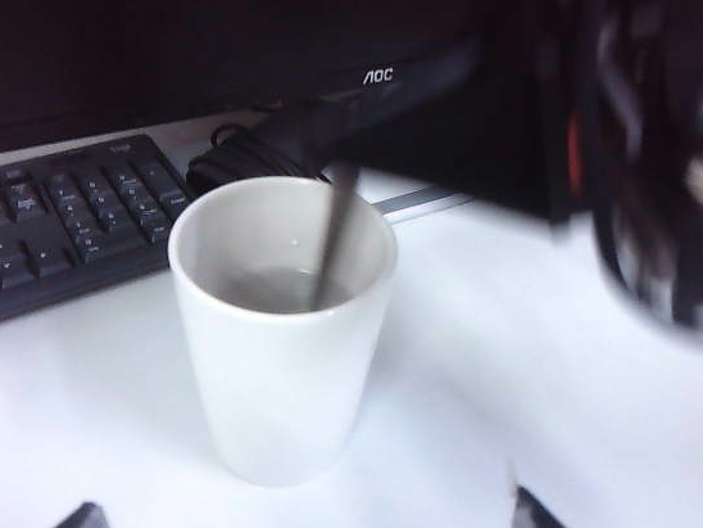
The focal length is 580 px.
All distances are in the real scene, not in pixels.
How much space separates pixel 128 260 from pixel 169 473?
0.426 ft

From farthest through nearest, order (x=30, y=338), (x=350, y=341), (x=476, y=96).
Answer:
(x=30, y=338) → (x=350, y=341) → (x=476, y=96)

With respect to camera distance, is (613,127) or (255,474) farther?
(255,474)

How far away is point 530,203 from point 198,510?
7.70 inches

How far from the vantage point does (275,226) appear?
0.250 metres

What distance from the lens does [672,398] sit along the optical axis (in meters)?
0.329

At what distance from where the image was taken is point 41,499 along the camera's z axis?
0.254 m

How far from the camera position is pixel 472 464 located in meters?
0.286

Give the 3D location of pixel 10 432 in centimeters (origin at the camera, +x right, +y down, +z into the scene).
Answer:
(-16.1, 7.9, 27.7)

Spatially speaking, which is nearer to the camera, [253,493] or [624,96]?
[624,96]

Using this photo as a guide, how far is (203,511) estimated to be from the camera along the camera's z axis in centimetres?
25.7

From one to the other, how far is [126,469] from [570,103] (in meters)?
0.241

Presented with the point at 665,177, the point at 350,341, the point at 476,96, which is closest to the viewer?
the point at 665,177

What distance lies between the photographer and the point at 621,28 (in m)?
0.129

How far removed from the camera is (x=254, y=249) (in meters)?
0.251

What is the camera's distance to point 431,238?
420mm

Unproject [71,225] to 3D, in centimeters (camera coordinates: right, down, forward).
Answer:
(-16.3, -2.2, 34.5)

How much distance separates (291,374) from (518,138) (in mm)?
106

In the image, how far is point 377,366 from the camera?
1.072 ft

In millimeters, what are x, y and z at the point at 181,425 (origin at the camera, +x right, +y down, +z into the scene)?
(-84, 80, 288)

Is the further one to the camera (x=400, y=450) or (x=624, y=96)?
(x=400, y=450)

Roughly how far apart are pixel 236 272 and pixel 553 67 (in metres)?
0.154

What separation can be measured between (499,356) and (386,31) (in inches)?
8.76
